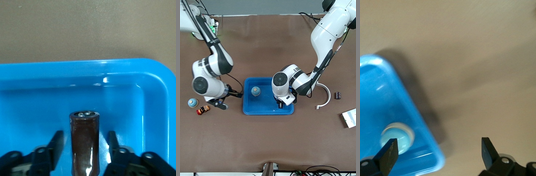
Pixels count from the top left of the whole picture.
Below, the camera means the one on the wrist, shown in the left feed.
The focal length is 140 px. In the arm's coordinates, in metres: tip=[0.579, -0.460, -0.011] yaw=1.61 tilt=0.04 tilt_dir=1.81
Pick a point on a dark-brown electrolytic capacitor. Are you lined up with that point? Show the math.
Dark-brown electrolytic capacitor: at (84, 141)
Where the gripper would land: (85, 143)
Offset right in the picture ≈ 0.001 m
Offset up in the picture ≈ 0.019 m
Picture right, in the arm's axes = (cos(yaw), sin(yaw)) = (cos(1.61), sin(1.61)) = (-0.039, 0.999)
Picture up, in the arm's axes = (-sin(yaw), cos(yaw)) = (-0.999, -0.039)
Move = offset right × picture right + offset up × picture up = 0.001 × (-0.039, 0.999) + 0.019 × (-0.999, -0.039) = (-0.019, 0.000) m
Target = tip + move = (0.579, -0.460) + (-0.019, 0.000) = (0.560, -0.460) m
Length of the move = √((-0.019)² + 0.000²) = 0.019 m
Lined up (within 0.02 m)? 0.019 < 0.02, so yes
